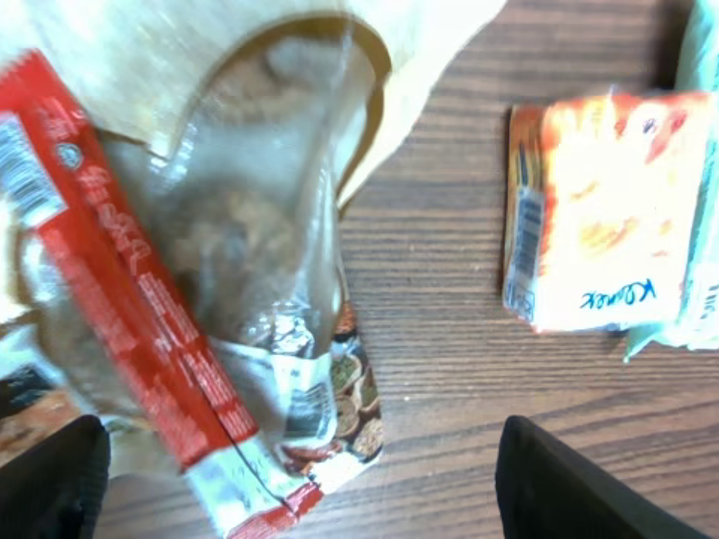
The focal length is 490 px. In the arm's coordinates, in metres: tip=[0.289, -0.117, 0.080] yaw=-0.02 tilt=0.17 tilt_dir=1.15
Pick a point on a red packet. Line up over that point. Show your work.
Red packet: at (30, 134)
Spot straight below the gripper: (282, 334)
Error right in the image ≈ -0.070 m
Error up in the image ≈ 0.057 m
Image right, in the arm's axes = (cos(yaw), sin(yaw)) = (cos(-0.02), sin(-0.02)) = (1.000, -0.020)
Image up, in the arm's axes = (-sin(yaw), cos(yaw)) = (0.020, 1.000)
Move = error right * image right + error up * image up = -0.070 * (1.000, -0.020) + 0.057 * (0.020, 1.000) = (-0.069, 0.058) m
Target = tip + move = (0.289, -0.117) + (-0.069, 0.058) = (0.220, -0.059) m
Distance to move = sqrt((-0.069)^2 + 0.058^2) = 0.090 m
Lined up to begin with (within 0.02 m)? 0.090 >= 0.02, so no
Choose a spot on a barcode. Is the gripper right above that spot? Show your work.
Barcode: at (0, 142)
Spot straight below the gripper: (282, 334)
Error right in the image ≈ -0.079 m
Error up in the image ≈ 0.054 m
Image right, in the arm's axes = (cos(yaw), sin(yaw)) = (cos(-0.02), sin(-0.02)) = (1.000, -0.020)
Image up, in the arm's axes = (-sin(yaw), cos(yaw)) = (0.020, 1.000)
Move = error right * image right + error up * image up = -0.079 * (1.000, -0.020) + 0.054 * (0.020, 1.000) = (-0.078, 0.056) m
Target = tip + move = (0.289, -0.117) + (-0.078, 0.056) = (0.211, -0.061) m
Distance to move = sqrt((-0.078)^2 + 0.056^2) = 0.096 m
Lined up (within 0.02 m)? 0.096 >= 0.02, so no
